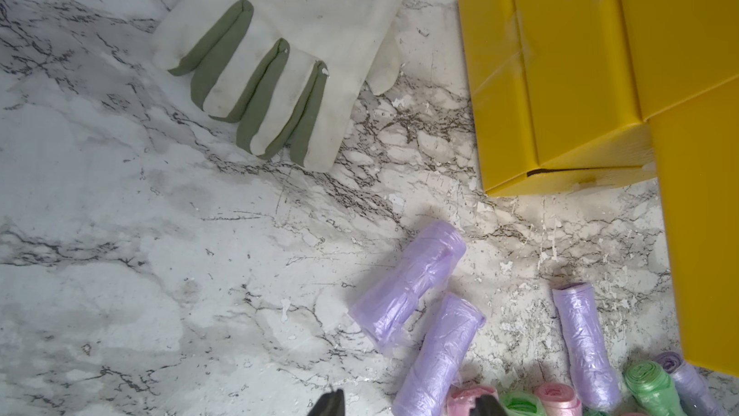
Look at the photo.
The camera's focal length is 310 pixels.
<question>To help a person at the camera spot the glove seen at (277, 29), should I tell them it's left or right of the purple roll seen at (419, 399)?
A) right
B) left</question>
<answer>B) left</answer>
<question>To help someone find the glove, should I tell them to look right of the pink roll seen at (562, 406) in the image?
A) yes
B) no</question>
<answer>B) no</answer>
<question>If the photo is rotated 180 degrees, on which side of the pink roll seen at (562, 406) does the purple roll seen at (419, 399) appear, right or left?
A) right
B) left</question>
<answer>A) right</answer>
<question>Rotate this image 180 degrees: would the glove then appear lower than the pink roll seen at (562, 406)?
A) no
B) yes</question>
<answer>B) yes</answer>
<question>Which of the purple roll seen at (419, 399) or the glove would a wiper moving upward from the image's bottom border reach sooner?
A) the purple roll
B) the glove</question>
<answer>A) the purple roll</answer>
